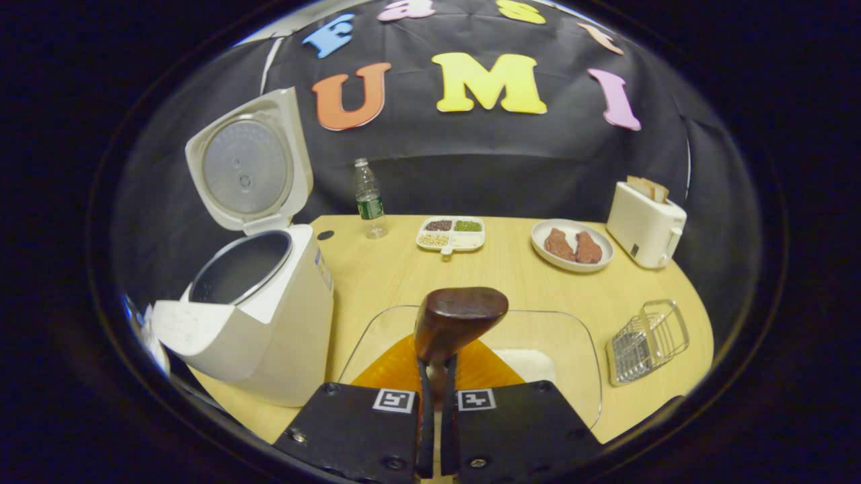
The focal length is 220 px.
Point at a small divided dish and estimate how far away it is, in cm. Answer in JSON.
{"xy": [444, 239], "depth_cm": 50.5}
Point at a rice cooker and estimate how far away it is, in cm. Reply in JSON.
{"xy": [264, 320], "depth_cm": 12.8}
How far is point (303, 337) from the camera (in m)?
0.180
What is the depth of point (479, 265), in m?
0.421
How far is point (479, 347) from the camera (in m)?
0.113
